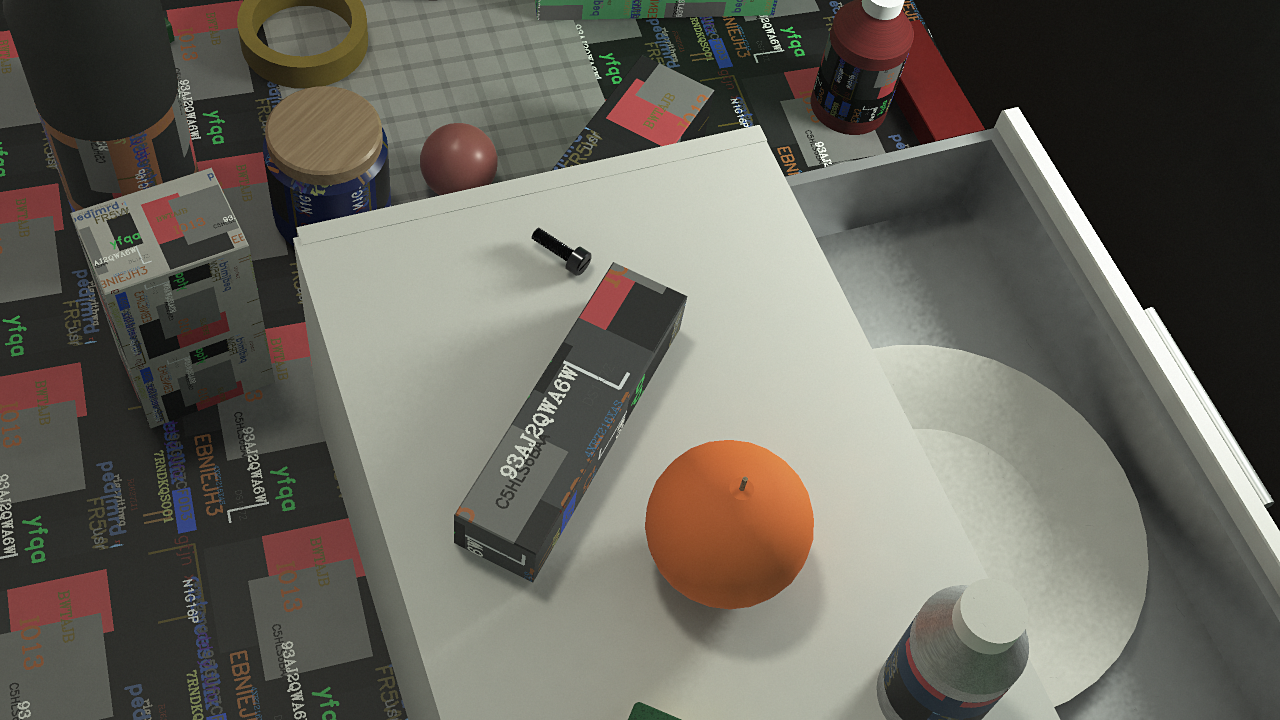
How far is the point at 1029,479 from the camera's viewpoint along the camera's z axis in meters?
0.932

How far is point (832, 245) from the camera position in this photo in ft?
3.333

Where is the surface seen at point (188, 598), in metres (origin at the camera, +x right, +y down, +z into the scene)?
(-0.283, 0.149, 0.962)

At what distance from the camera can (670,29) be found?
4.131 ft

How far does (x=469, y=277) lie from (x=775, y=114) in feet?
1.458

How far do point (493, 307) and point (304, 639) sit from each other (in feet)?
0.864

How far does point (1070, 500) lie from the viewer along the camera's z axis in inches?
36.31

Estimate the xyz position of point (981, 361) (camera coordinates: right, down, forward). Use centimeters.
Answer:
(21.3, 0.1, 95.7)

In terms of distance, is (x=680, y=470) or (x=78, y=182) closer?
(x=680, y=470)

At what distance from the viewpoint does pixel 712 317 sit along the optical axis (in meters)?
0.859

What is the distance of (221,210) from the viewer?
0.924 meters

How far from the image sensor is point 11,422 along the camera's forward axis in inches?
39.87

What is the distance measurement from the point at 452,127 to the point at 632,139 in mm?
132

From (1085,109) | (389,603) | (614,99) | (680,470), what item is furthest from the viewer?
(1085,109)

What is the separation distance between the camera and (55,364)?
40.89 inches

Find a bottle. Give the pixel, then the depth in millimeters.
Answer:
(957, 654), 673 millimeters

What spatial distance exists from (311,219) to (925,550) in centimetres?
49.9

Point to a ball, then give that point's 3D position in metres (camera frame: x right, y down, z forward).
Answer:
(458, 159), at (-0.130, -0.143, 1.099)

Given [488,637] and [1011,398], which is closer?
[488,637]
